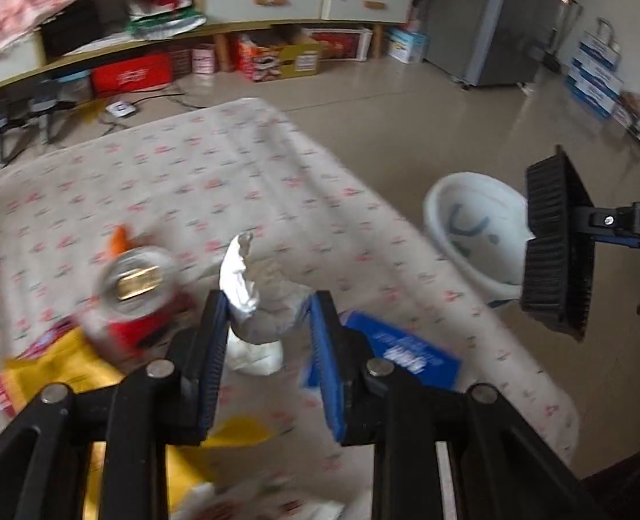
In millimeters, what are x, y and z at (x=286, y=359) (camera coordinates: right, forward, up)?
(-22, 243, -71)

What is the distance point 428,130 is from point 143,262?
113.0 cm

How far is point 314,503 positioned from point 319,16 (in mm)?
1402

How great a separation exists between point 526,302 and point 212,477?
0.22m

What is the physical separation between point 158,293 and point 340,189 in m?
0.24

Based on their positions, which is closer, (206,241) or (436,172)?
(206,241)

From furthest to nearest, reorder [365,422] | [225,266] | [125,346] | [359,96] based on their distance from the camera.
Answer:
1. [359,96]
2. [125,346]
3. [225,266]
4. [365,422]

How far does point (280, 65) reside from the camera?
43.47 inches

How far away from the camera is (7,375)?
0.429ft

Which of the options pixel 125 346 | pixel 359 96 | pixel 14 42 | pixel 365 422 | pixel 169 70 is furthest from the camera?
pixel 359 96

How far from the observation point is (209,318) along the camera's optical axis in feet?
0.32

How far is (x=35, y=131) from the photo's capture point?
77.5 centimetres

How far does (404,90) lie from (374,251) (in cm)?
119.8

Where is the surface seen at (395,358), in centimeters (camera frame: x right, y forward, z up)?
(5.3, 23.3, -6.8)

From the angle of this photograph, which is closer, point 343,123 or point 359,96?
point 343,123

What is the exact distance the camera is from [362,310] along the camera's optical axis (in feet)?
0.91

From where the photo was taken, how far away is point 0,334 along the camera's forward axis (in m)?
0.19

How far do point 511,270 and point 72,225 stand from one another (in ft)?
1.80

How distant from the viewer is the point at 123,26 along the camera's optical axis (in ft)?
2.67

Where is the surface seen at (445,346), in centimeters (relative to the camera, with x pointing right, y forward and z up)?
(10.4, 27.1, -7.2)

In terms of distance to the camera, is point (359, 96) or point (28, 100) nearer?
point (28, 100)

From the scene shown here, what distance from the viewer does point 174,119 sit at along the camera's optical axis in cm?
38.2

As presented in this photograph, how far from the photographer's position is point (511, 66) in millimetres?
1463
